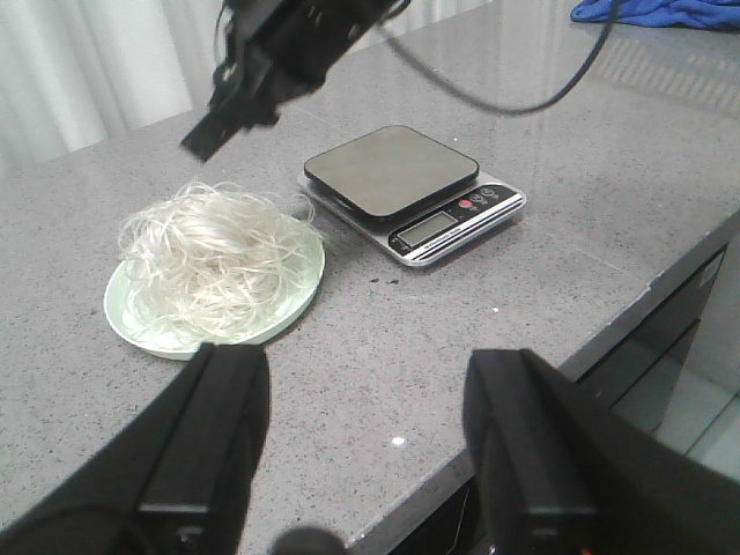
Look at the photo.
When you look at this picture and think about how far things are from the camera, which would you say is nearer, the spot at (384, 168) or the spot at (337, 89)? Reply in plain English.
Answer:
The spot at (384, 168) and the spot at (337, 89) differ in depth, and the closer of them is the spot at (384, 168).
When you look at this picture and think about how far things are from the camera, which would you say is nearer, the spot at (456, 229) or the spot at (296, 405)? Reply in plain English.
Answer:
The spot at (456, 229) and the spot at (296, 405) differ in depth, and the closer of them is the spot at (296, 405).
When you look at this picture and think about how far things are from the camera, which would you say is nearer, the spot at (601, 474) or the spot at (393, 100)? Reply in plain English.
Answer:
The spot at (601, 474) and the spot at (393, 100) differ in depth, and the closer of them is the spot at (601, 474).
